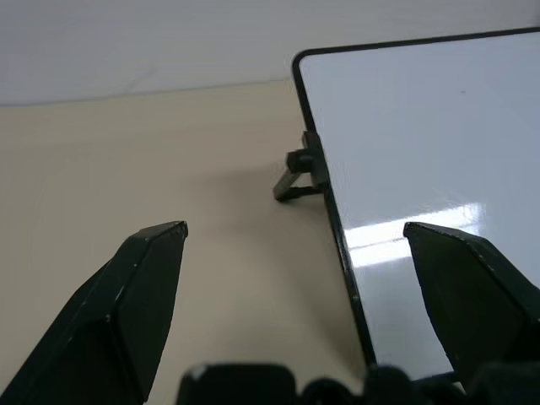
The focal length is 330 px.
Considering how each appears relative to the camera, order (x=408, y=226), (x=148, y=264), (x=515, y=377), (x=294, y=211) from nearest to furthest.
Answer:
(x=515, y=377), (x=148, y=264), (x=408, y=226), (x=294, y=211)

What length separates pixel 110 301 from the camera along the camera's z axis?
6.1cm

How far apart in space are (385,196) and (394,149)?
3.0cm

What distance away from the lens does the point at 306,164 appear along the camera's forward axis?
18.4 cm

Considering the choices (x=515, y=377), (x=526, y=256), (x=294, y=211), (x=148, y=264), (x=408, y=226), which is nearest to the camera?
(x=515, y=377)

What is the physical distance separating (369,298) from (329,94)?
4.73 inches

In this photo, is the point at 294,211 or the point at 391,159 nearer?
the point at 391,159

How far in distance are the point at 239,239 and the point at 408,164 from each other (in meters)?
0.14

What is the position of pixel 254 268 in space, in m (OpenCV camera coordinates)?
(-0.011, 0.046, 0.239)

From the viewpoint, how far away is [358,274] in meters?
0.17

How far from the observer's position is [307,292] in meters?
0.22

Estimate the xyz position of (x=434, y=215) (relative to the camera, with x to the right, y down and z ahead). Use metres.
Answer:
(0.089, 0.006, 0.181)

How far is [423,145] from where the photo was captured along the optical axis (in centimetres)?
19.4

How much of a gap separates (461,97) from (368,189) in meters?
0.09

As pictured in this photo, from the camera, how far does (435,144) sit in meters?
0.19

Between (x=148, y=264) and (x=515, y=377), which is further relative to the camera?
(x=148, y=264)

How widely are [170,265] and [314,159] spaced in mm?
117

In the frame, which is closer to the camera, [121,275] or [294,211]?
[121,275]

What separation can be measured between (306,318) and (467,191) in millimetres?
120

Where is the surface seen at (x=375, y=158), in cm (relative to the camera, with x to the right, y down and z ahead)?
(6.0, -2.6, 19.0)

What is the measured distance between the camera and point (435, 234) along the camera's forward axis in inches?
3.46

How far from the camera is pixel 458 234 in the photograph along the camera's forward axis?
82 mm

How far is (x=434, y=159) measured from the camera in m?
0.19
